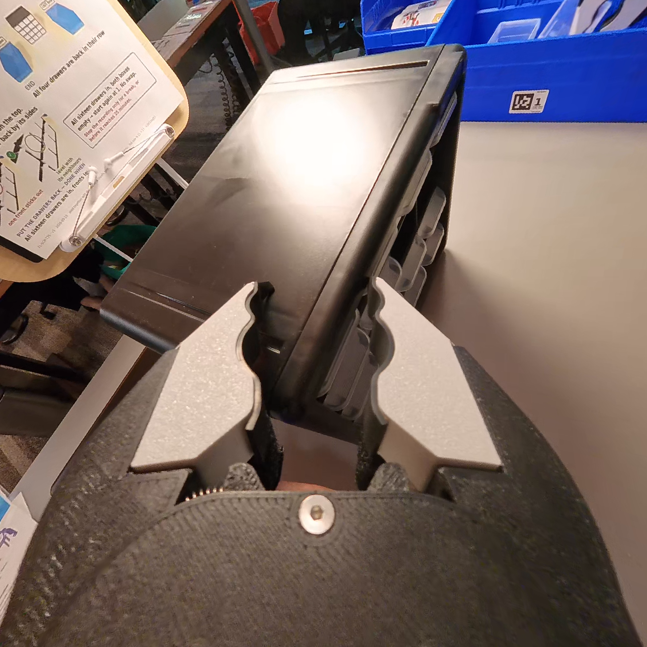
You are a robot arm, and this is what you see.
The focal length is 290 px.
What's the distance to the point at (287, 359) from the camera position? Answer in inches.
It's 5 inches away.
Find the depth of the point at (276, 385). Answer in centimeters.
The point at (276, 385) sits about 13 centimeters away.
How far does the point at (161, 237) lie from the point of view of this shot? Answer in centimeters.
I'd say 20 centimeters.
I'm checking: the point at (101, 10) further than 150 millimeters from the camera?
Yep.
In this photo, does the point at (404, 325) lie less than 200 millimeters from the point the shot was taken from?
Yep.
